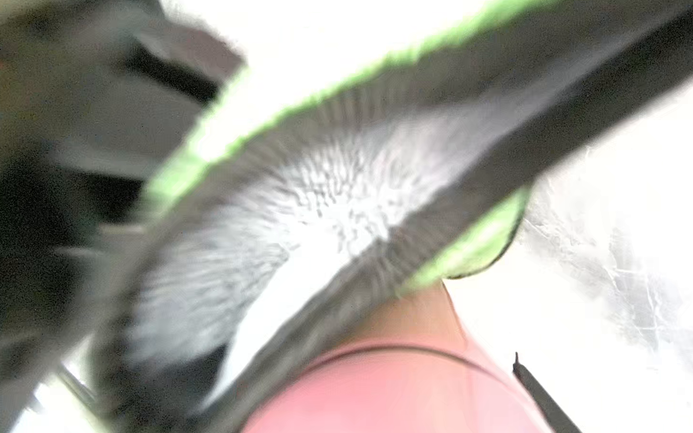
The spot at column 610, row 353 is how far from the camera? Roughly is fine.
approximately 0.21 m
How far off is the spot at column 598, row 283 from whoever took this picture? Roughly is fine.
approximately 0.21 m
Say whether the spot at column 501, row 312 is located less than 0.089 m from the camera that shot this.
no
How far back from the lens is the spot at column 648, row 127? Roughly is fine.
approximately 0.21 m
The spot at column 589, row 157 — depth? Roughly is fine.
approximately 0.22 m
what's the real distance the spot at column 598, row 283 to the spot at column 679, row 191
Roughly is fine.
approximately 0.09 m
